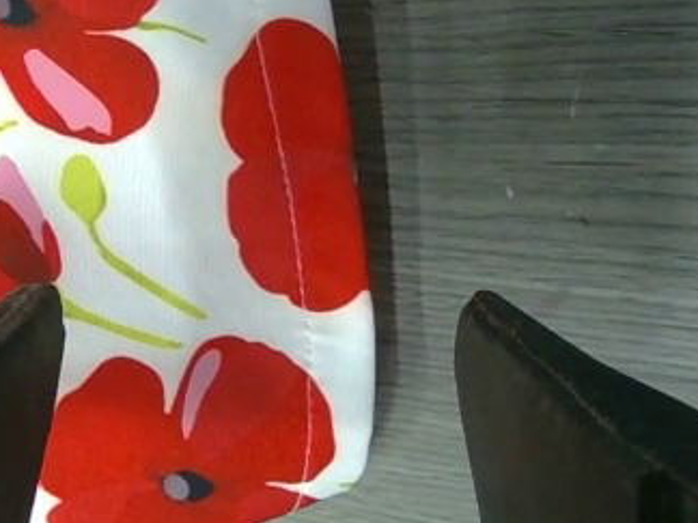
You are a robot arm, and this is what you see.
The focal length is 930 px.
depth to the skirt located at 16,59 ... 16.4 centimetres
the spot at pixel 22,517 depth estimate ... 12.8 centimetres
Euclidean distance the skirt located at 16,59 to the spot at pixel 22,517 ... 8.3 centimetres
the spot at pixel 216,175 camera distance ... 16.9 centimetres
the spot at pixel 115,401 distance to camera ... 18.3 centimetres
